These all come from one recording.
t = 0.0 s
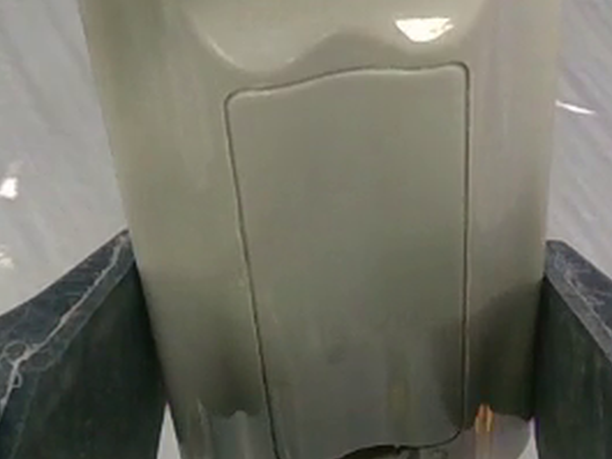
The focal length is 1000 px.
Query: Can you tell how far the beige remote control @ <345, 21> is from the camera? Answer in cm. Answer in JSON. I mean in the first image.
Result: {"estimate_cm": 9.7}
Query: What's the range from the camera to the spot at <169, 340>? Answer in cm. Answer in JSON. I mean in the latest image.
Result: {"estimate_cm": 12.2}
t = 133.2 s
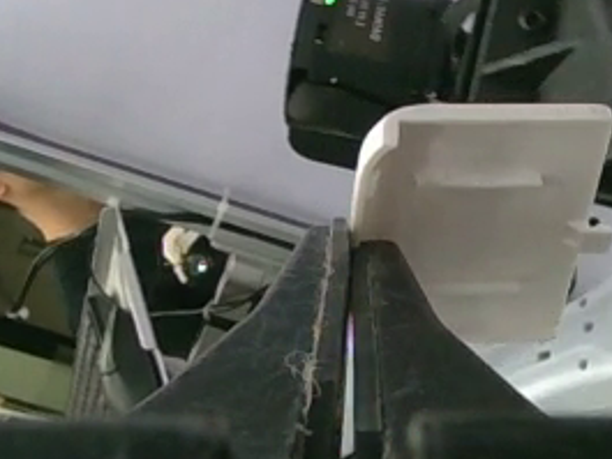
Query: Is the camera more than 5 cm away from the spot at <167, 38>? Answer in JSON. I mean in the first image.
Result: {"estimate": true}
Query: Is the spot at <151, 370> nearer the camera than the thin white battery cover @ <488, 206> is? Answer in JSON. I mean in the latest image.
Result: {"estimate": false}
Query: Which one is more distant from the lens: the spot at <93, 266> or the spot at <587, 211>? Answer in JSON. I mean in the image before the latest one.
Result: {"estimate": "spot at <587, 211>"}
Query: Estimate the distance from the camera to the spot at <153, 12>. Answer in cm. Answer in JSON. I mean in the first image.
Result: {"estimate_cm": 9.6}
